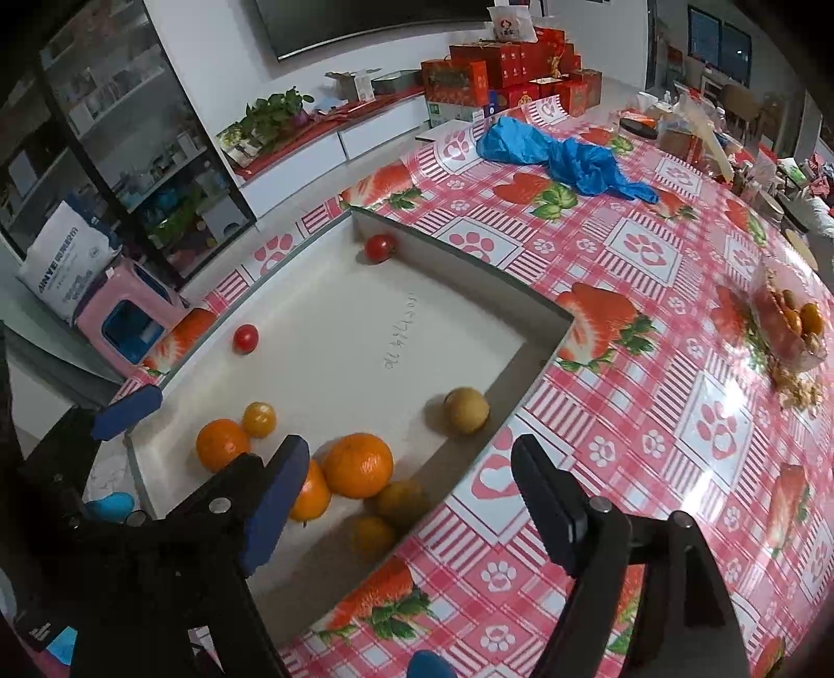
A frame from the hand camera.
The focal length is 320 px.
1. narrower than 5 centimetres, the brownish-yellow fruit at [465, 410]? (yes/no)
Yes
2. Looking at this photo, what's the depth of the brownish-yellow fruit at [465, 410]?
Approx. 17.1 centimetres
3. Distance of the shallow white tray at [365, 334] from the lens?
Approx. 23.2 centimetres
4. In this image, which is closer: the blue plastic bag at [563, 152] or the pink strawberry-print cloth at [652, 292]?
The pink strawberry-print cloth
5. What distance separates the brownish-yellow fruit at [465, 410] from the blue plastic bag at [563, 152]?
Approx. 35.0 centimetres
